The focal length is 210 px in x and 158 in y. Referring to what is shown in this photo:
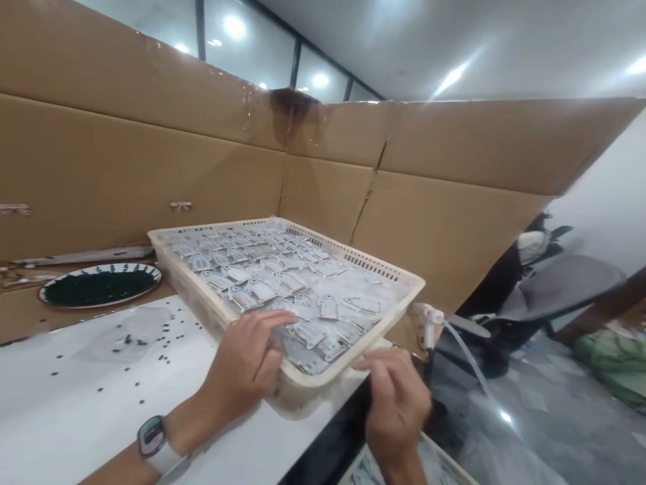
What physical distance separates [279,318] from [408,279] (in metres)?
0.39

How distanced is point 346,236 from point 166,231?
0.50 meters

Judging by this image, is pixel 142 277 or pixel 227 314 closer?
pixel 227 314

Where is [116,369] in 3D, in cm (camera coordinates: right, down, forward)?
(-32.1, 26.2, 34.6)

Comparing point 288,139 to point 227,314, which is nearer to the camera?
point 227,314

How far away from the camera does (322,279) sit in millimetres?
479

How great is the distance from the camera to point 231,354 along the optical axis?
257mm

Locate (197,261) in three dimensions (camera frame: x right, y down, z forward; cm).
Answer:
(-26.5, 5.3, 46.3)

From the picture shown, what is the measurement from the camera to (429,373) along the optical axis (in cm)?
111.0

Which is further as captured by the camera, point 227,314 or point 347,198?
point 347,198

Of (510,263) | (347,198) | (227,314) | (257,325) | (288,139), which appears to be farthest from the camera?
(510,263)

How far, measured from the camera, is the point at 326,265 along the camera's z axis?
0.56 m

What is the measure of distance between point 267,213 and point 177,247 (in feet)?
1.21

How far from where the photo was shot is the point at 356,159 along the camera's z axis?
22.24 inches

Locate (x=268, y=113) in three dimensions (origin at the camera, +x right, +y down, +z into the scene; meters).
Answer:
(-0.151, -0.478, 0.606)

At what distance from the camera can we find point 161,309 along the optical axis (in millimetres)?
475

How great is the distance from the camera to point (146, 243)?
2.013 ft

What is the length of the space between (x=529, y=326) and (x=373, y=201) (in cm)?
96.9

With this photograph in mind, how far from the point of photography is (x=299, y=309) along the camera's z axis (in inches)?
14.66

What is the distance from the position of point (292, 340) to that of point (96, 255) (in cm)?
60.4

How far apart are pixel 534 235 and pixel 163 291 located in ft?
8.28

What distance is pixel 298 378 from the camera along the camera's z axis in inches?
9.78

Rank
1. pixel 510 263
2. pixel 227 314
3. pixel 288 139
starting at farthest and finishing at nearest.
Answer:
pixel 510 263, pixel 288 139, pixel 227 314
